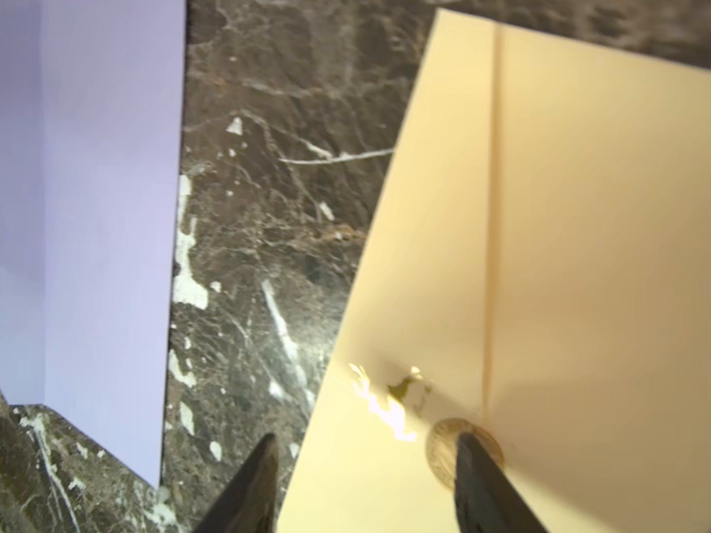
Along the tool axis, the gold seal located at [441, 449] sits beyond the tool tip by 11 mm.
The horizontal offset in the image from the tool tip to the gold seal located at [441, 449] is 24 mm right.
